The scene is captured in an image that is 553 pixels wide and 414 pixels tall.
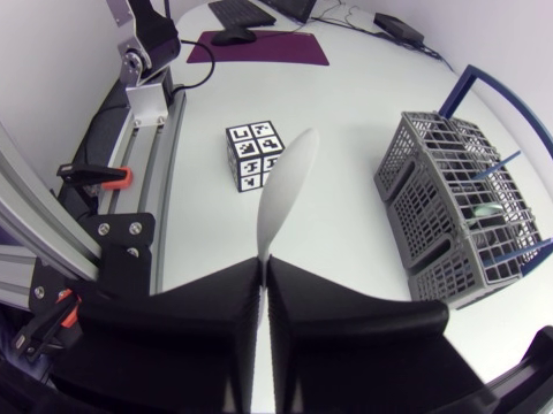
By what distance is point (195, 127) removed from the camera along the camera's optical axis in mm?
401

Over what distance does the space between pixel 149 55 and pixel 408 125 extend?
0.324 meters

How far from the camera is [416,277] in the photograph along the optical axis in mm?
262

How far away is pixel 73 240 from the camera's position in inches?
5.64

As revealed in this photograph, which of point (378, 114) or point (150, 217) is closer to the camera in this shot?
point (150, 217)

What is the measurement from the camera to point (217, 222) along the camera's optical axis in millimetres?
309

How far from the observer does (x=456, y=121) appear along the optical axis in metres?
0.279

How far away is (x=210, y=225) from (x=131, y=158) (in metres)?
0.140

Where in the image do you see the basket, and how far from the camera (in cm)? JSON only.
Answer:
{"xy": [475, 213], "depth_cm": 19.4}

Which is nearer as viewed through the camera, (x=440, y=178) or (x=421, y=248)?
(x=440, y=178)

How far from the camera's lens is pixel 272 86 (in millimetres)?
484

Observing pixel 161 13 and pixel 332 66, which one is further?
pixel 161 13

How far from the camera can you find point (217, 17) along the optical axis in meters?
0.765

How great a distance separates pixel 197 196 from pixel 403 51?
87.1 centimetres

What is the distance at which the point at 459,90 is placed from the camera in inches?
9.22

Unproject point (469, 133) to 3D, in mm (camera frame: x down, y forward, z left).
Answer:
(-94, 271, -260)

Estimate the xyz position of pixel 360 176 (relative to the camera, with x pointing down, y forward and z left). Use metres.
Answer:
(-0.044, 0.368, -0.122)

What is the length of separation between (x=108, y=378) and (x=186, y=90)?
0.527 meters
